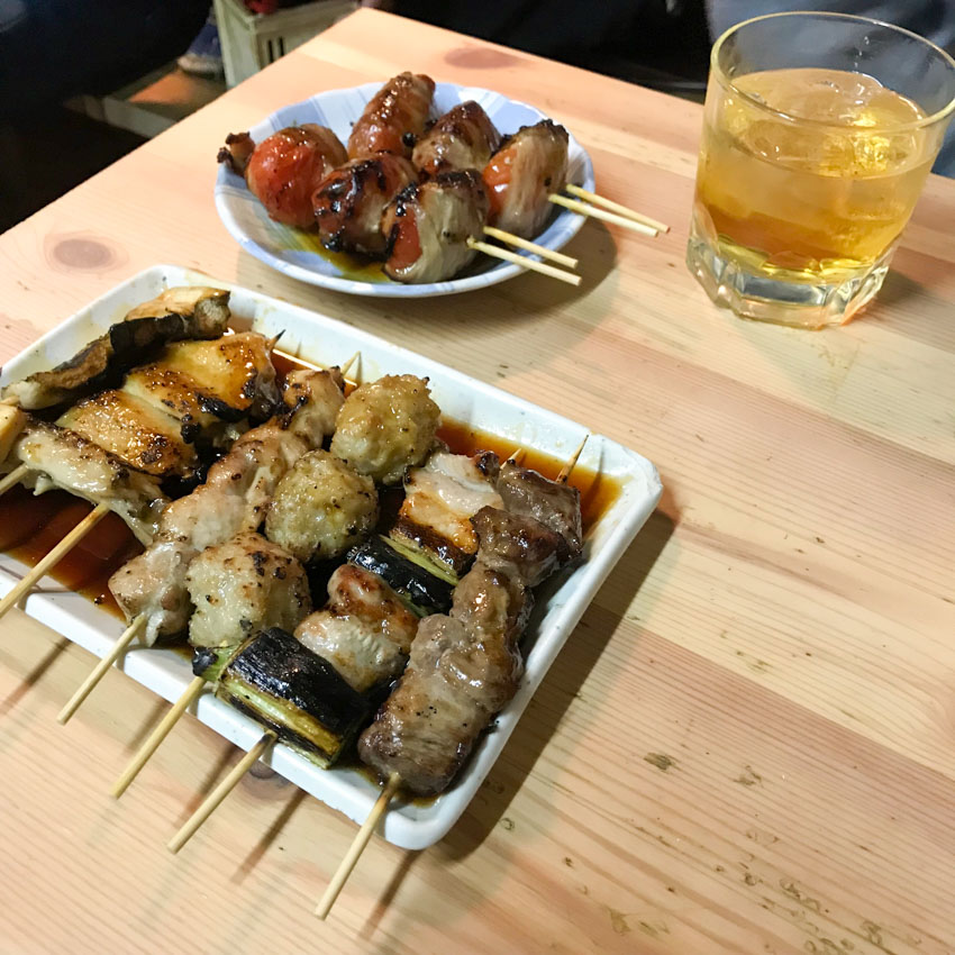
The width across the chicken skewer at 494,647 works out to 0.026 m.
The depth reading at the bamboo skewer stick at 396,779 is 0.294 m.
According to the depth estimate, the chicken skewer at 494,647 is 0.305 m from the camera.
